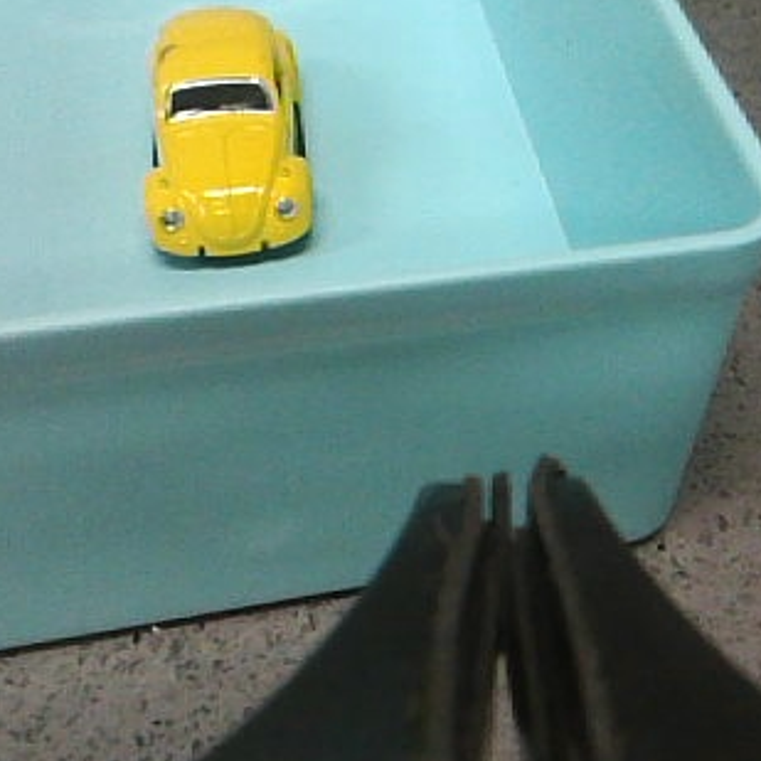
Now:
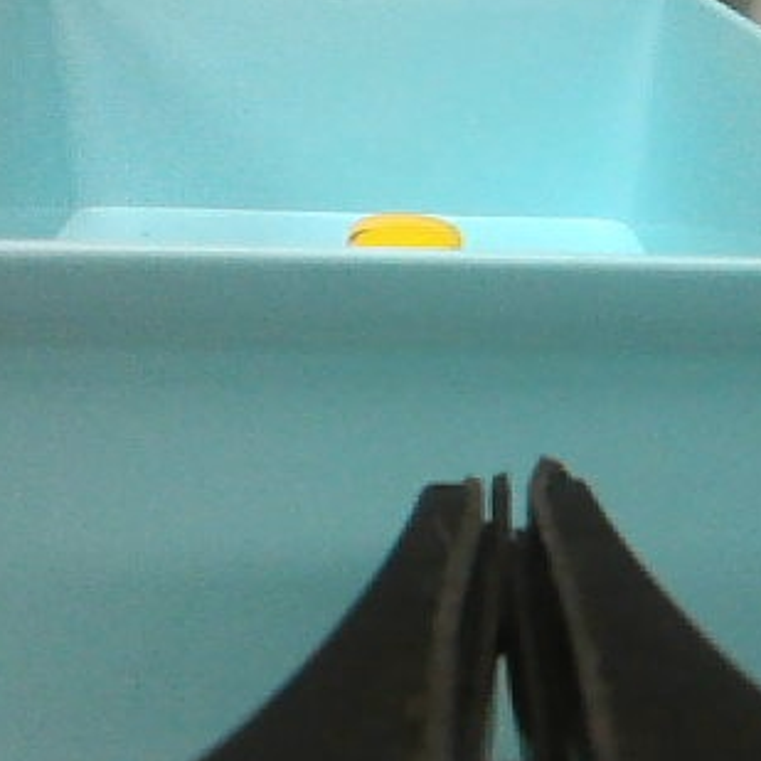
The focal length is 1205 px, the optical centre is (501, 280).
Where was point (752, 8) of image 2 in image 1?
out of view
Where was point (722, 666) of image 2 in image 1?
on the gripper
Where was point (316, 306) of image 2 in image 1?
[93, 362]
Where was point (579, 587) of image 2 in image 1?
on the gripper
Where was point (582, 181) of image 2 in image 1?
out of view
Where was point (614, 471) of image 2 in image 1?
[379, 418]
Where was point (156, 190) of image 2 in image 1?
out of view
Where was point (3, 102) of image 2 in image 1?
out of view
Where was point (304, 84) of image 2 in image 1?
out of view
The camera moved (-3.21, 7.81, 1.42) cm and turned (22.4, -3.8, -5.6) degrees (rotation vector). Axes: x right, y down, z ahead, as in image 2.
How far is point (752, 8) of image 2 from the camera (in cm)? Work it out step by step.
Same point in image 1: out of view, so can't triangulate
Depth ≈ 68.9 cm
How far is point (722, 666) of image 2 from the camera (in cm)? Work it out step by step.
Same point in image 1: it moves with the camera, so can't triangulate
Depth ≈ 8.2 cm
